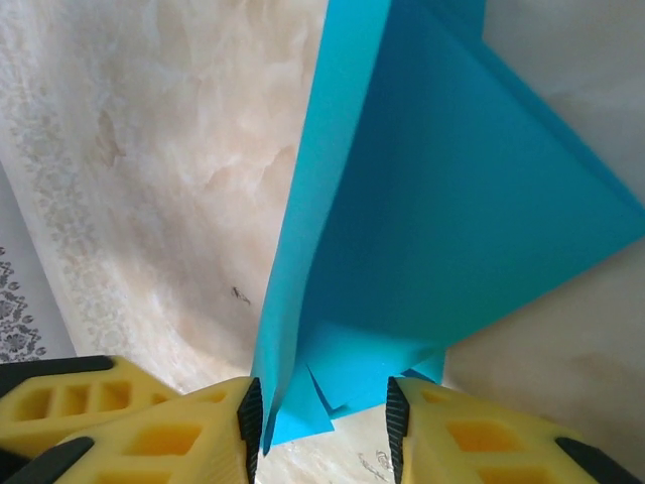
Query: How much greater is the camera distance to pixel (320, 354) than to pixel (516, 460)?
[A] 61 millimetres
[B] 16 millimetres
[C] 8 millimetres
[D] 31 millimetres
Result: [A]
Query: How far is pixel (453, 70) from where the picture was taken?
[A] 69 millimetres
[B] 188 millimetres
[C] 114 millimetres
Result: [A]
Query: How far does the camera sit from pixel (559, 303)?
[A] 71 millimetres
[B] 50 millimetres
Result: [A]
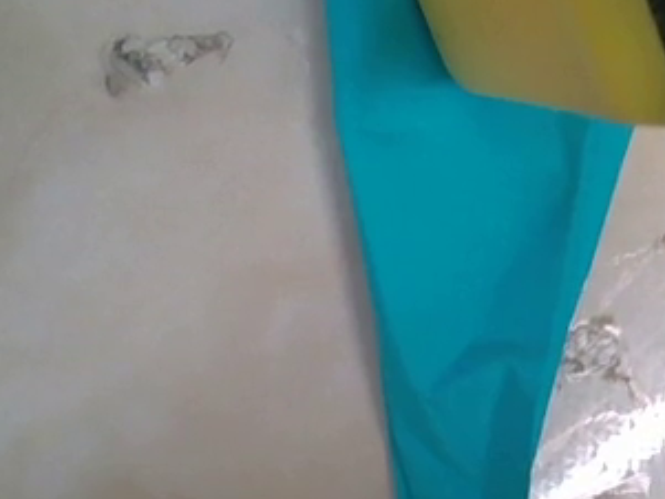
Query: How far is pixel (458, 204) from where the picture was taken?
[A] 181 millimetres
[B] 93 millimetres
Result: [B]
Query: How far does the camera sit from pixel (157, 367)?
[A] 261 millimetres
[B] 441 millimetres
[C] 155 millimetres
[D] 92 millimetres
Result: [D]
